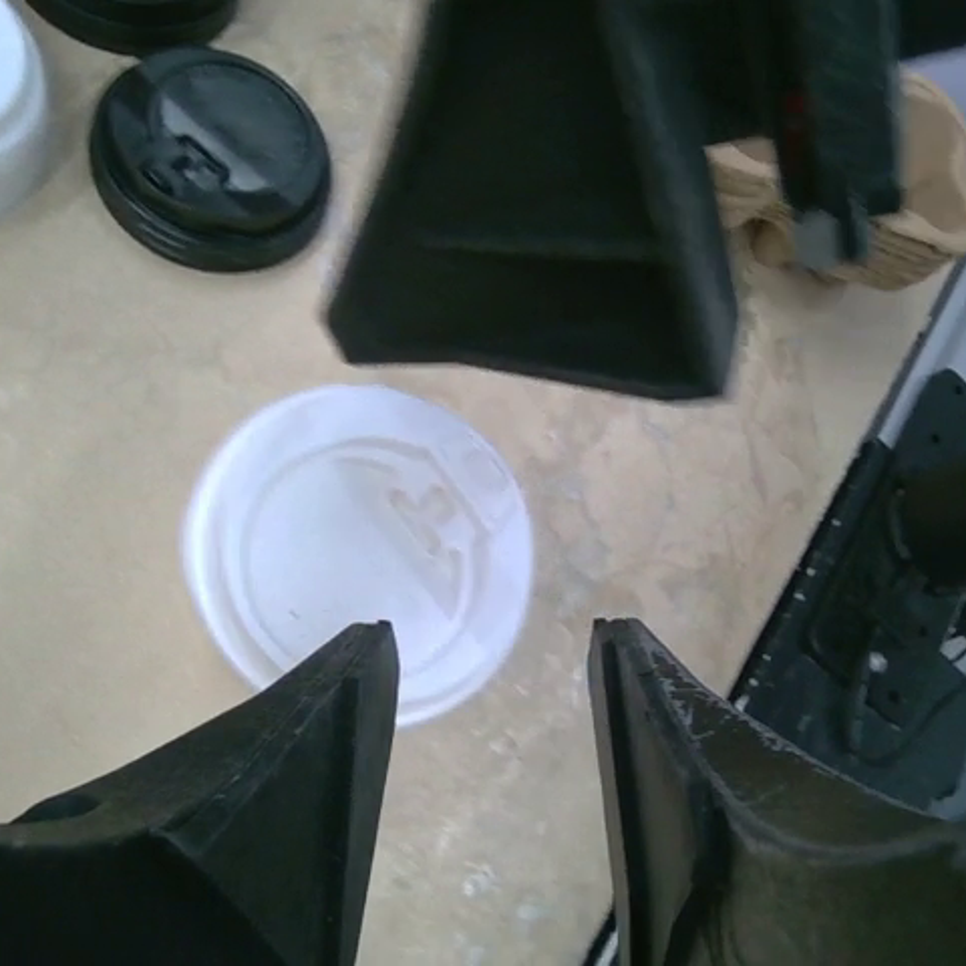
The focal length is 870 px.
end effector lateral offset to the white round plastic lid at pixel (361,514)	4 centimetres to the left.
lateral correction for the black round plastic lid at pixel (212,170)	Left.
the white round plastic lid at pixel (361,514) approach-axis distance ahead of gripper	6 centimetres.
